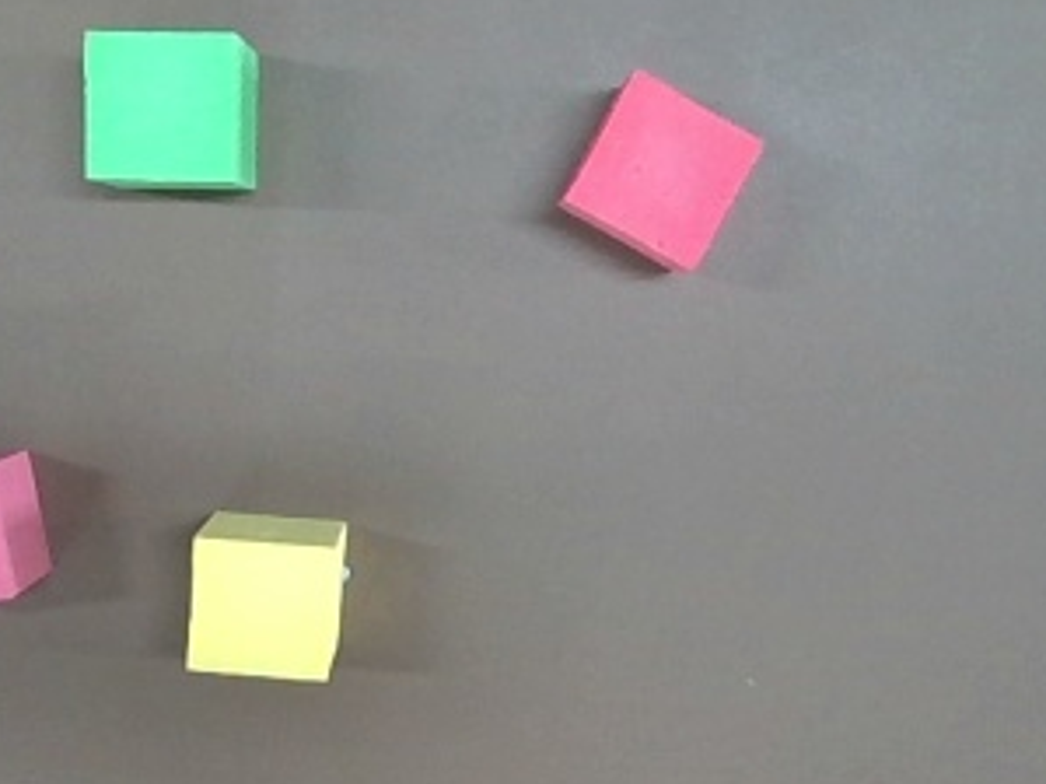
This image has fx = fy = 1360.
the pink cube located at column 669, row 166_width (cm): 6
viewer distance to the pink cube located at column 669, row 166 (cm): 55
